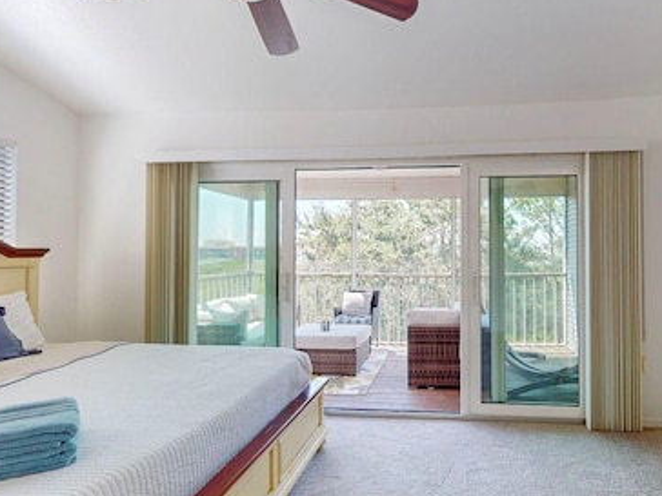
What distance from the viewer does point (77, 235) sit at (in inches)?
164

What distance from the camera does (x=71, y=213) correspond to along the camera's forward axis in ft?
13.5

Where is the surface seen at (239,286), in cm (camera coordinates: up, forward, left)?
(-30, 395, 68)

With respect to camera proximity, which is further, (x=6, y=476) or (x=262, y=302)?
(x=262, y=302)

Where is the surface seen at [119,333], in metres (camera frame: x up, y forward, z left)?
(-0.66, 4.08, 1.60)

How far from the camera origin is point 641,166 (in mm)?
2953

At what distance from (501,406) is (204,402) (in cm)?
224

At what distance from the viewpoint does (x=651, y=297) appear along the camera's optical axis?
2988 millimetres

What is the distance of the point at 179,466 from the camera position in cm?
162

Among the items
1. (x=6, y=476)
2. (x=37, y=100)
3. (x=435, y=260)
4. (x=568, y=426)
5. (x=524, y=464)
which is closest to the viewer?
(x=6, y=476)

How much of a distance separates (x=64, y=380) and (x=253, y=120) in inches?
87.1

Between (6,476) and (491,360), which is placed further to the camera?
(491,360)

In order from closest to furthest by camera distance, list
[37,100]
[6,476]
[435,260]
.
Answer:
[6,476]
[37,100]
[435,260]

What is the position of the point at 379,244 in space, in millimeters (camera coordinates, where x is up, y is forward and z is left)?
(55, 6812, -731)

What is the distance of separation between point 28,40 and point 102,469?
2.86m

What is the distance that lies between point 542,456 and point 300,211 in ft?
16.8

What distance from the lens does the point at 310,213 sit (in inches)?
281

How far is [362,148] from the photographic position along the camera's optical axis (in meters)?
3.48

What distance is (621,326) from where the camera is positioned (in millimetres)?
2972

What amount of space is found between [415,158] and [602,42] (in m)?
1.40

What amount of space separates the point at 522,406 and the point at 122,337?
3103 millimetres

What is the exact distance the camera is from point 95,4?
282 cm

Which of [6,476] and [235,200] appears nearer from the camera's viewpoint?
[6,476]
